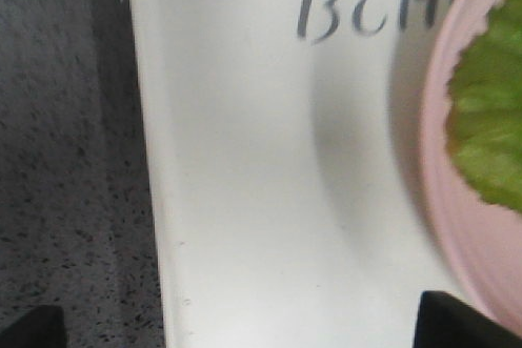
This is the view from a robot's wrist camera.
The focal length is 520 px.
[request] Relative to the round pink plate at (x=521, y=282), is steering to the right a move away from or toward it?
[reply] toward
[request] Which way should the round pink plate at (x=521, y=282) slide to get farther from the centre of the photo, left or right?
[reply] right
